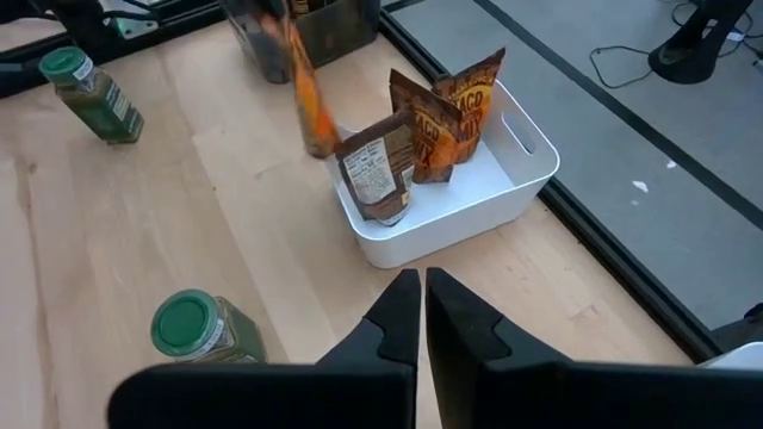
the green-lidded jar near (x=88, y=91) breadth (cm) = 5.5
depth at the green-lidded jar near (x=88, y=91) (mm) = 410
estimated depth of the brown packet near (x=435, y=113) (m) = 0.350
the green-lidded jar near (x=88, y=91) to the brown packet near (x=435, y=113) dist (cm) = 36.9
